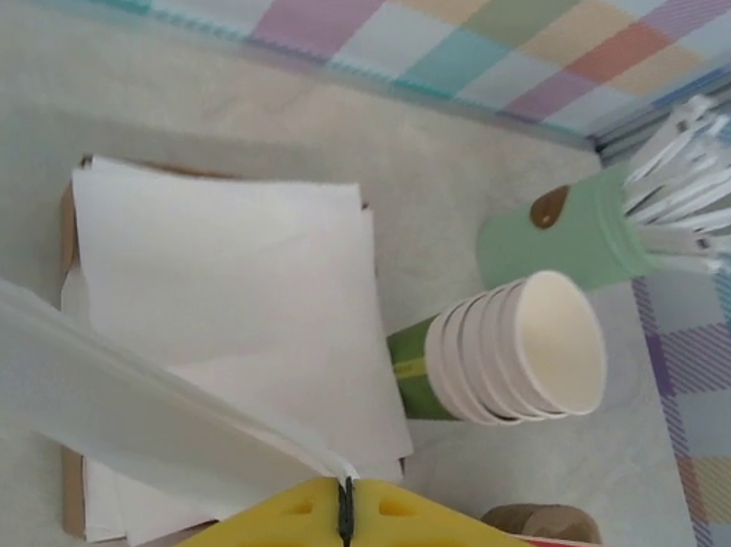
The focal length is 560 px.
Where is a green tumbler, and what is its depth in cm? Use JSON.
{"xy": [573, 232], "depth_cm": 49.6}
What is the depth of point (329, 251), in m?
0.39
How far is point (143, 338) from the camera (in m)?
0.30
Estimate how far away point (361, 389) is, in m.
0.38
